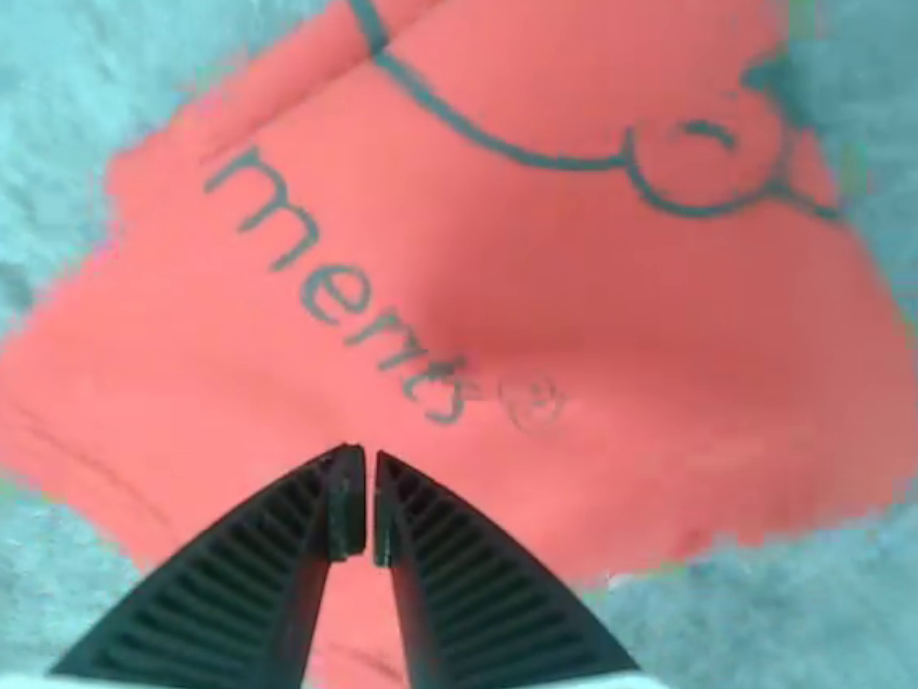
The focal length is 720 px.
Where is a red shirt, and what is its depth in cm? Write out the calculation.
Location: (532, 251)
Edges: (74, 273), (876, 273)
Span in the image = 876 - 74 = 802 px
Actual span ≈ 17.9 cm
Distance = focal length × actual span / span in the image = 720 × 17.9 / 802 = 16.1 cm
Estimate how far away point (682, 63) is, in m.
0.142
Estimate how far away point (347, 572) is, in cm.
20.3
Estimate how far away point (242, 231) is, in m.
0.159
